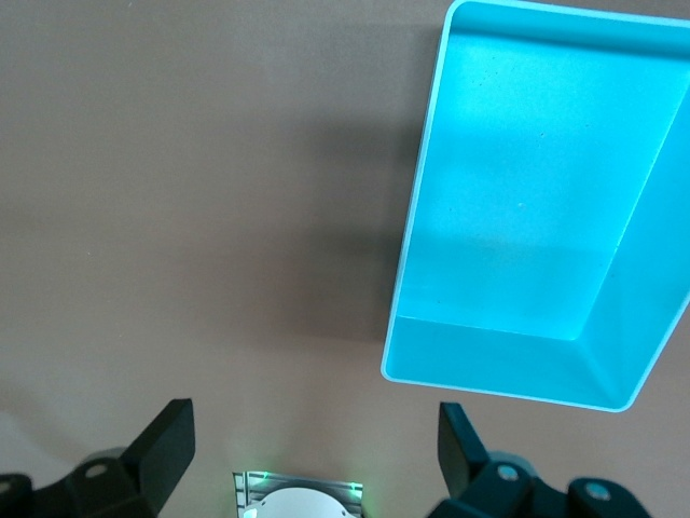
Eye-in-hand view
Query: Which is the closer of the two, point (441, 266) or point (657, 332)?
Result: point (657, 332)
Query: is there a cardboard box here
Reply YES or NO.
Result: NO
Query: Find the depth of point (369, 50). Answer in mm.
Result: 372 millimeters
